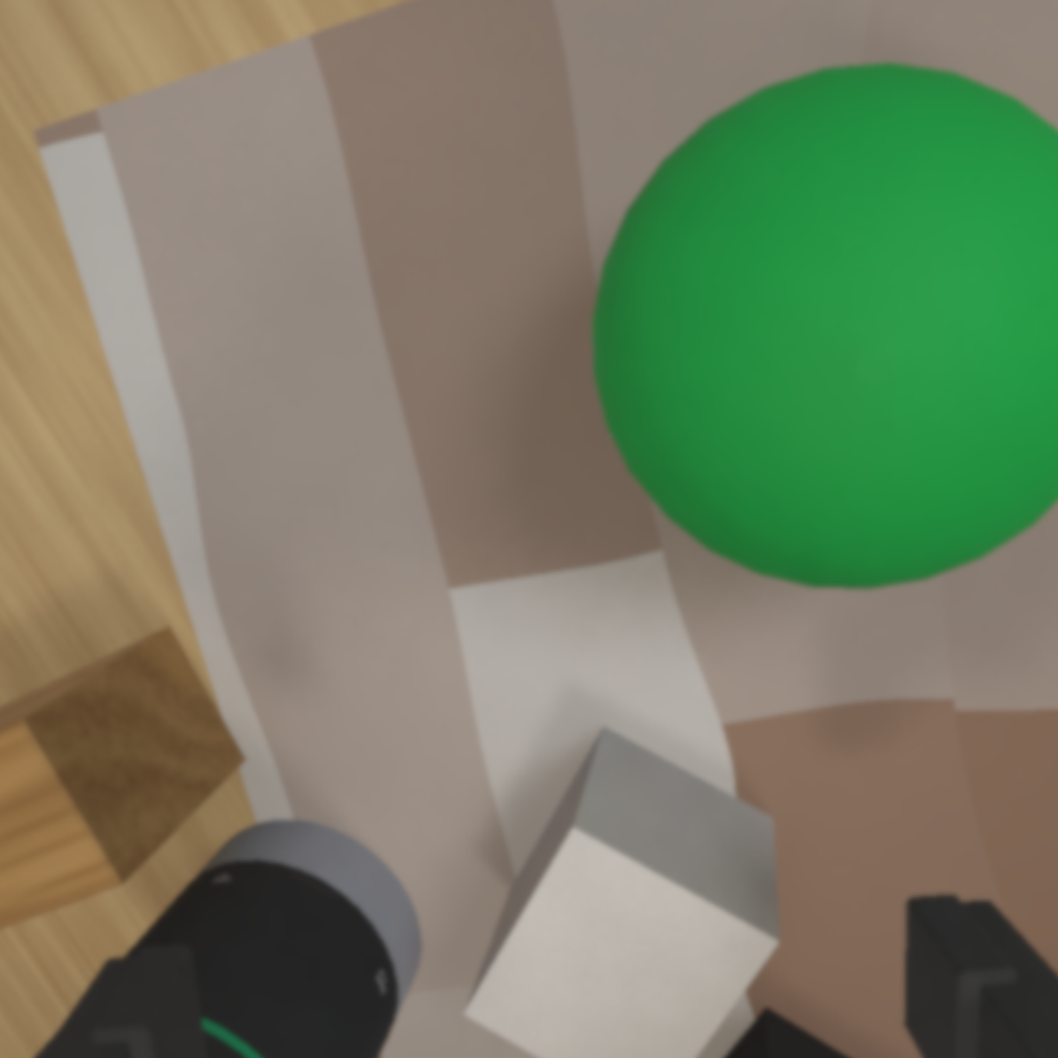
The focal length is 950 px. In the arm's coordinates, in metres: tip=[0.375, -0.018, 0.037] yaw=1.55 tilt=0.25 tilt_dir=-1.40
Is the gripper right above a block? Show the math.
Block: pixel (631, 926)
Spot straight below the gripper: (585, 861)
Gap right in the image ≈ 0.006 m
Gap up in the image ≈ -0.011 m
Image right, in the arm's axes = (cos(yaw), sin(yaw)) = (cos(1.55), sin(1.55)) = (0.021, 1.000)
Image up, in the arm's axes = (-sin(yaw), cos(yaw)) = (-1.000, 0.021)
Move = gap right · image right + gap up · image up = 0.006 · (0.021, 1.000) + (-0.011) · (-1.000, 0.021) = (0.011, 0.006) m
Target = tip + move = (0.375, -0.018) + (0.011, 0.006) = (0.386, -0.012) m
Distance to move = √(0.011² + 0.006²) = 0.013 m
Lined up (within 0.02 m)? 0.013 < 0.02, so yes
